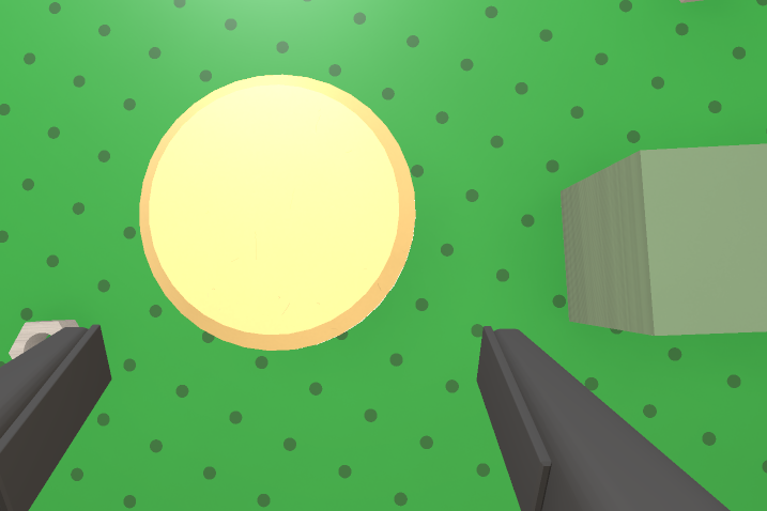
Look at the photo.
**Question:** Tell me if the block is further right than the fingers. (yes/no)
**Answer:** yes

**Question:** With respect to the gripper, is pixel column 172, row 414 located on the left or on the right?
**Answer:** left

**Question:** sideways + vertical offset from gripper axis to the can
Answer in centimetres.
**Answer:** 0.6 to the left, 1.5 up

**Question:** Which way is pixel column 534, row 213 from the gripper, left or right?
**Answer:** right

**Question:** What's the distance between the gripper's fingertips and pixel column 297, row 176 (centimetres)?
**Answer:** 4.3

**Question:** Looking down the gripper's axis, how far ahead of the tips is the can (centimetres)?
**Answer:** 3.3

